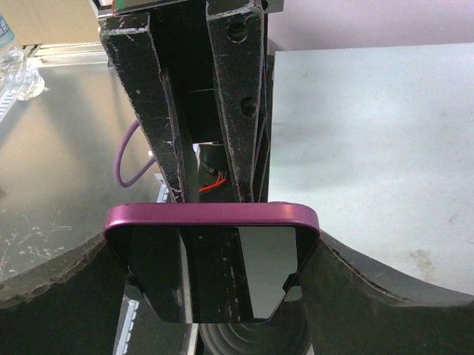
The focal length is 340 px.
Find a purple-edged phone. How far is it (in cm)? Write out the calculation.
Position in the image: (211, 256)
Endpoints: (121, 263), (304, 262)
Span in pixels = √((304 - 121)² + (263 - 262)²) = 183 px
Real span ≈ 6.5 cm
Depth = focal length × real span / span in pixels = 340 × 6.5 / 183 = 12.1 cm
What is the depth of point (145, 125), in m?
0.15
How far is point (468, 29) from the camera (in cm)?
57.2
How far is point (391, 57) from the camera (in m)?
0.56
